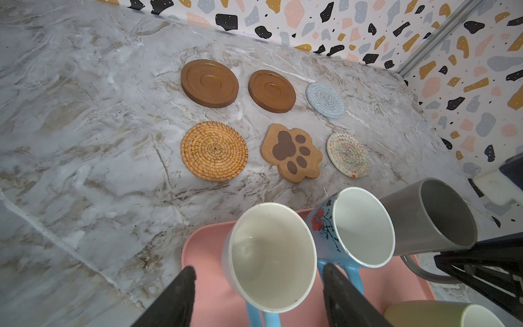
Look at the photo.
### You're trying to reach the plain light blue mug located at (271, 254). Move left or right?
I'm going with right.

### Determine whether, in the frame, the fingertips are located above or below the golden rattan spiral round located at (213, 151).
The fingertips appear below the golden rattan spiral round located at (213, 151) in the frame.

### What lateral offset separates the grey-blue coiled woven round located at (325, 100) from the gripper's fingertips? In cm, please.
My estimate is 16.4 cm right.

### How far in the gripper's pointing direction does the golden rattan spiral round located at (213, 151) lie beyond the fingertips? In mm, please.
Roughly 214 mm.

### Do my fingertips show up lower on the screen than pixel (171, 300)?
No.

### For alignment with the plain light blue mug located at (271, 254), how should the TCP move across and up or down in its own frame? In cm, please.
The alignment correction needed for the plain light blue mug located at (271, 254) in gripper coordinates is 1.7 cm right and 10.7 cm down.

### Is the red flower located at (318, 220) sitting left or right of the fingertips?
Right!

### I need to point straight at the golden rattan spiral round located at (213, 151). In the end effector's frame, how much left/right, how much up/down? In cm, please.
It's 7.2 cm left and 2.1 cm down in the gripper's frame.

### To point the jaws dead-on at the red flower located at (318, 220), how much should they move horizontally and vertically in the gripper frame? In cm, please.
To line the gripper up with the red flower located at (318, 220) in its own frame, it should move 6.9 cm right and 5.7 cm down.

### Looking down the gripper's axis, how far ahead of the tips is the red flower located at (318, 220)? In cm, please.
I'd say 10.4 cm.

